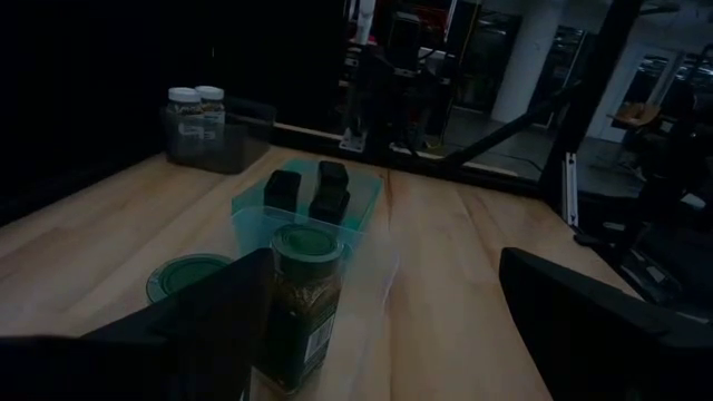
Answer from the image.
**Question:** How far does the camera sit from the spot at x=502, y=105? [centimetres] Format: JSON
**Answer:** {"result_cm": 437.3}

**Question:** Estimate depth: the spot at x=670, y=264. [centimetres] Format: JSON
**Answer:** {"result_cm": 138.5}

**Question:** Does the spot at x=496, y=331 appear deeper in the image than the spot at x=163, y=207? Format: JSON
**Answer:** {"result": false}

**Question:** Need the closer of the spot at x=506, y=361 and the spot at x=465, y=157 to the camera. Format: JSON
**Answer:** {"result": "spot at x=506, y=361"}

